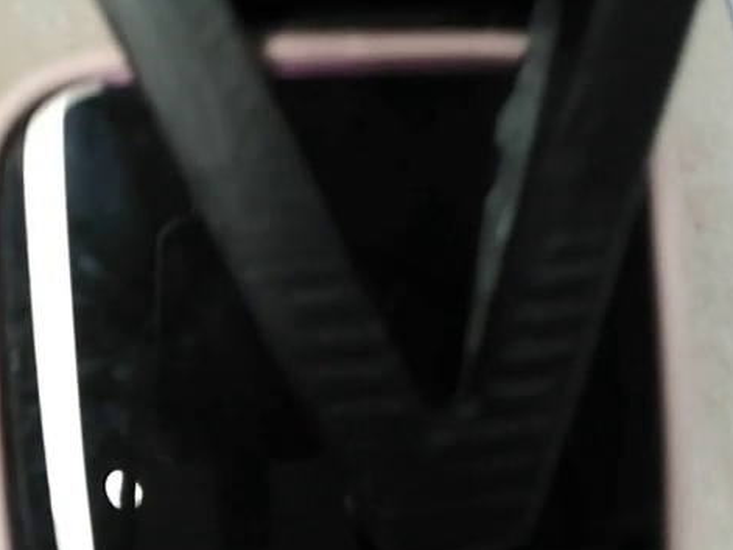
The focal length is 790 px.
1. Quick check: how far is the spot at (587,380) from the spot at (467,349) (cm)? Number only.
1.5
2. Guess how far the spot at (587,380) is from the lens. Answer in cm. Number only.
8.3
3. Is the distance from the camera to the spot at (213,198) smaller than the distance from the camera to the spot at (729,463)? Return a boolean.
True
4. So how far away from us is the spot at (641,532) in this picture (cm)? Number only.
8.3
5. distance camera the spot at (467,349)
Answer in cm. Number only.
7.8
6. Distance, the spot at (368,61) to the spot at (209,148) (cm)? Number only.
2.3
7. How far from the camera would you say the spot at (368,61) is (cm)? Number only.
8.0
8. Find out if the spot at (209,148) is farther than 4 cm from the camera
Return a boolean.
True
